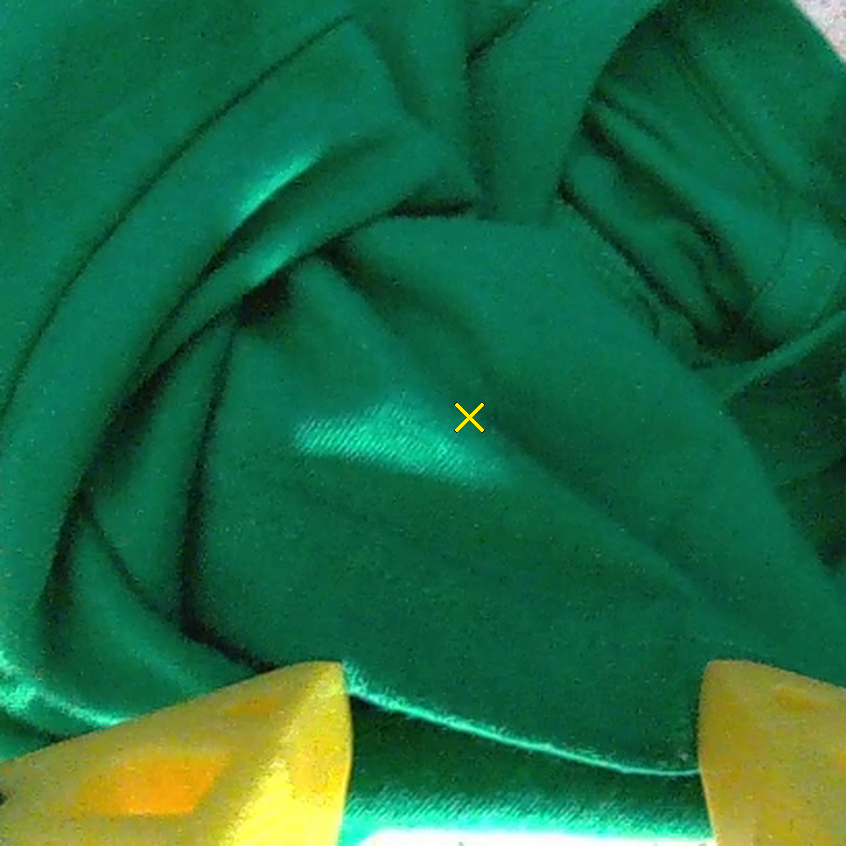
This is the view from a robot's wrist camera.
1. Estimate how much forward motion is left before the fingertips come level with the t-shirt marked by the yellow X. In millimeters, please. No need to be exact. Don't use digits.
Twenty millimetres.
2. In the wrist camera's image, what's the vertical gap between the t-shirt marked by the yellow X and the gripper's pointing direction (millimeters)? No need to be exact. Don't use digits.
Up: twenty-seven millimetres.
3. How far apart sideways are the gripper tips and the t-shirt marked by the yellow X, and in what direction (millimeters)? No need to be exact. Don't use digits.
Left: seven millimetres.
